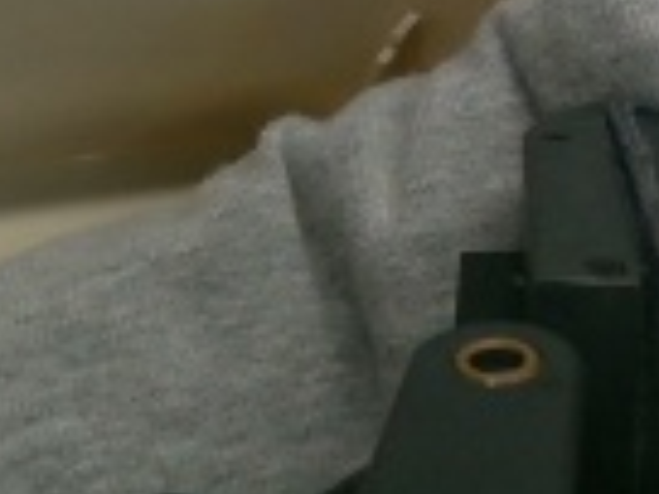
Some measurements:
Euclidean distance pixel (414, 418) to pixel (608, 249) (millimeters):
26
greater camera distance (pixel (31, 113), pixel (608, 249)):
pixel (31, 113)
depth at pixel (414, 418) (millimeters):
68
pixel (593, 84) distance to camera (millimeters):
110
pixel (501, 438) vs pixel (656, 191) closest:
pixel (501, 438)
